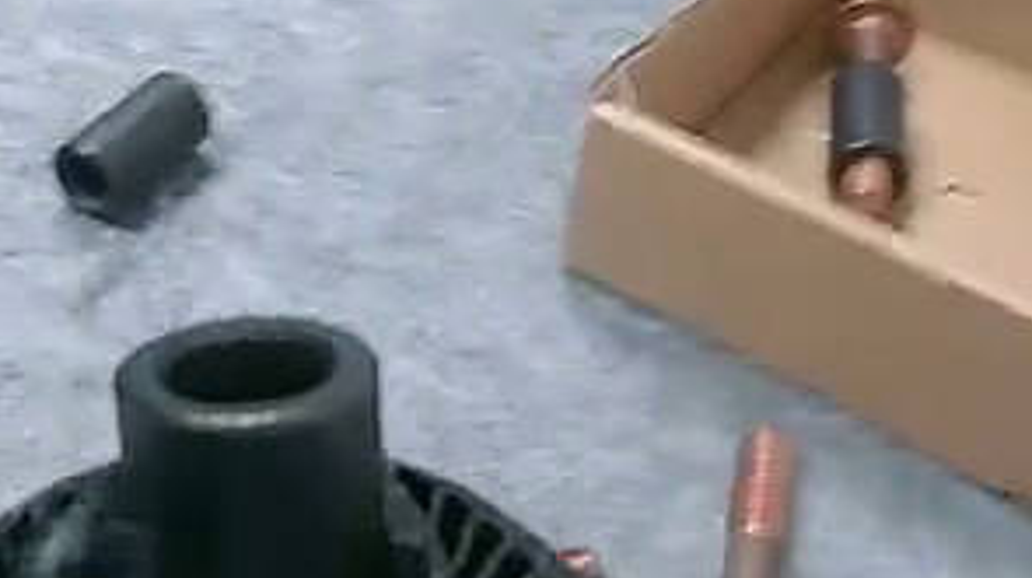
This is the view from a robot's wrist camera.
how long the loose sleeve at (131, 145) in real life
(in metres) 0.037 metres.
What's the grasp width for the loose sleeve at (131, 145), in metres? 0.022 metres.
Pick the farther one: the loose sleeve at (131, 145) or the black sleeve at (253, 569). The loose sleeve.
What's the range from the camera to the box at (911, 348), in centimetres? 28.1 centimetres.
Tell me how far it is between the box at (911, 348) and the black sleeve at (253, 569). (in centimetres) 19.3 centimetres.
